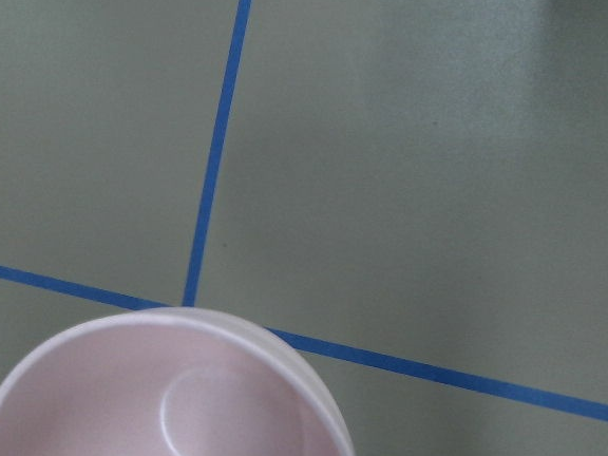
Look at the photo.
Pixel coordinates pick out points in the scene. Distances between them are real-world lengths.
[INFO] d(the point at [29, 305], the point at [393, 276]): 30 centimetres
[INFO] proximity winner the point at [400, 215] vs the point at [29, 305]: the point at [400, 215]
[INFO] the point at [393, 276] observed depth: 33 centimetres
